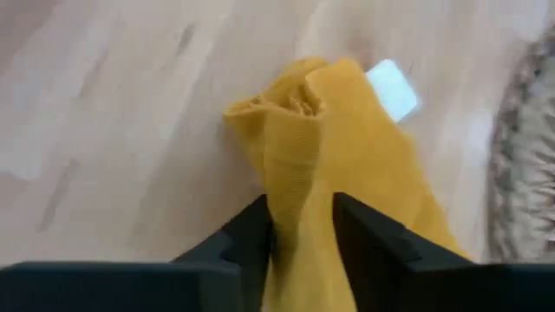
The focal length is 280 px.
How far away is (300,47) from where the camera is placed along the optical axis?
6.17 inches

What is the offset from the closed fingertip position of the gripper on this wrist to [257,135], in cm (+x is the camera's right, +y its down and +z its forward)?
(-2.0, -3.0, 2.1)

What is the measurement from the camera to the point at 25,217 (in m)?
0.115

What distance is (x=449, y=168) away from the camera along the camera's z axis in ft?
0.591

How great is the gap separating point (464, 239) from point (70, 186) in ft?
0.725

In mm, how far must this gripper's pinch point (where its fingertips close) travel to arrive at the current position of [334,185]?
38

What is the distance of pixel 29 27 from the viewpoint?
121mm

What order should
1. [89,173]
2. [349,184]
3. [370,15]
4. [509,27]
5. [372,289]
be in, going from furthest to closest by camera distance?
[509,27] → [370,15] → [349,184] → [89,173] → [372,289]

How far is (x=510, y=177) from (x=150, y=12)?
246mm

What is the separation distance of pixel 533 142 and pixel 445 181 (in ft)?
0.277

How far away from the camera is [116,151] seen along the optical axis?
0.415 feet

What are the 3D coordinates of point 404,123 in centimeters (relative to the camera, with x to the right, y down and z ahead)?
(7.7, -2.2, 17.3)

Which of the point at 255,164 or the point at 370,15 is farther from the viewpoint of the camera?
the point at 370,15

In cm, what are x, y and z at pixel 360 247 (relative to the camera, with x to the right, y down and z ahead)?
(2.3, 2.6, 8.1)

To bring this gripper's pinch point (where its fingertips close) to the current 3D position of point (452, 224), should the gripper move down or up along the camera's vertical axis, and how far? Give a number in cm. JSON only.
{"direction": "down", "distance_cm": 2.2}

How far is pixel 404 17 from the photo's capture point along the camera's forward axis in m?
0.179

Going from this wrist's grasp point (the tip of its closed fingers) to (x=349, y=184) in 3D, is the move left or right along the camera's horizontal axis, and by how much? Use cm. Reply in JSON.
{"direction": "right", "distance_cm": 2.6}

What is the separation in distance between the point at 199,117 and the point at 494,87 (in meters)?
0.204

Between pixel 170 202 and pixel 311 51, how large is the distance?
0.110 metres

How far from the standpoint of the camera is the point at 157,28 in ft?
0.446

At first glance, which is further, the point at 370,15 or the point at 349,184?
the point at 370,15

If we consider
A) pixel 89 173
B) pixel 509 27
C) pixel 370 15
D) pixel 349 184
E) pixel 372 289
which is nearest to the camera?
pixel 372 289

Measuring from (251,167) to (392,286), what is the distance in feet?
0.305

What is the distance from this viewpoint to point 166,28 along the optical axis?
0.137 m

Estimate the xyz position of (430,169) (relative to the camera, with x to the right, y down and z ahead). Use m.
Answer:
(0.095, 0.007, 0.176)

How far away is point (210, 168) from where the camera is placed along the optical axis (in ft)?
0.452

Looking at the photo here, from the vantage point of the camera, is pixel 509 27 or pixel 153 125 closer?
pixel 153 125
